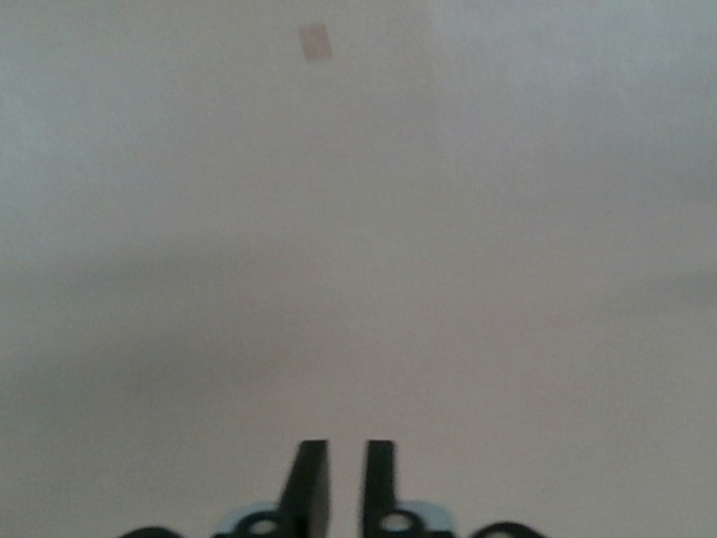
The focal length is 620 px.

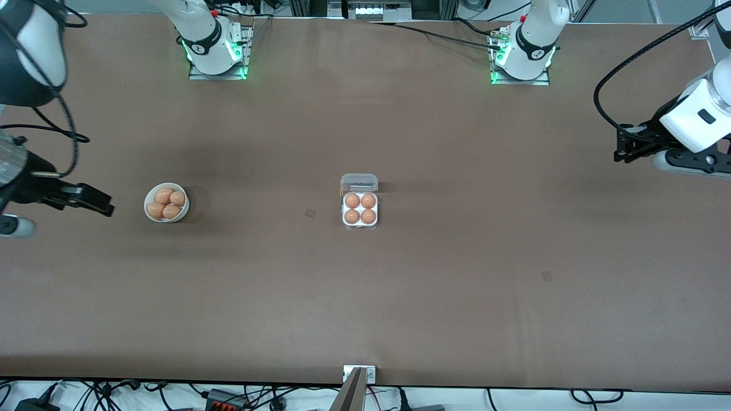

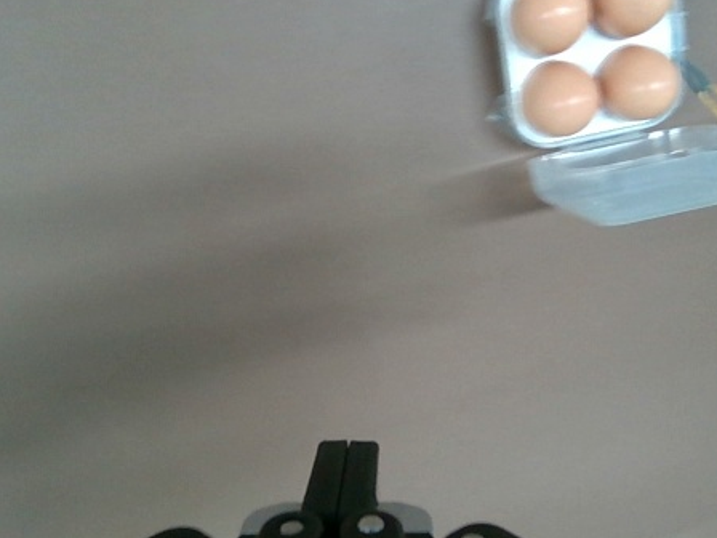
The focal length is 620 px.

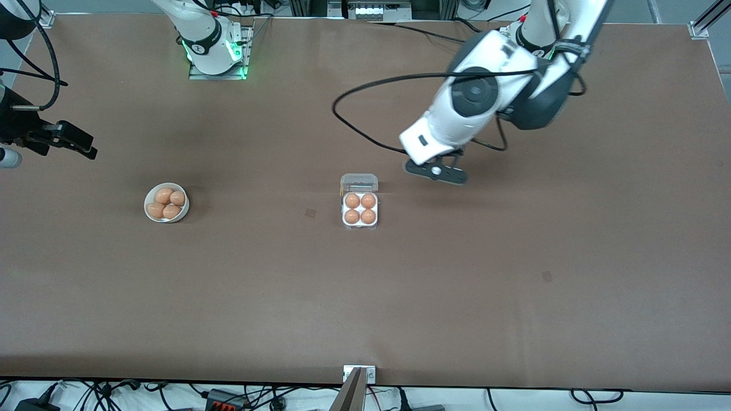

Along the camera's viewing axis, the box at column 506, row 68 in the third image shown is 33.5cm out.
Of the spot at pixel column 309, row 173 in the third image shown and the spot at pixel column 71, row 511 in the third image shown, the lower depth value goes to the spot at pixel column 309, row 173 in the third image shown.
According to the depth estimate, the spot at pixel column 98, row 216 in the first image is 56.0cm from the camera.
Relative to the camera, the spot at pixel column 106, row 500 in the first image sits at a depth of 61.8cm.
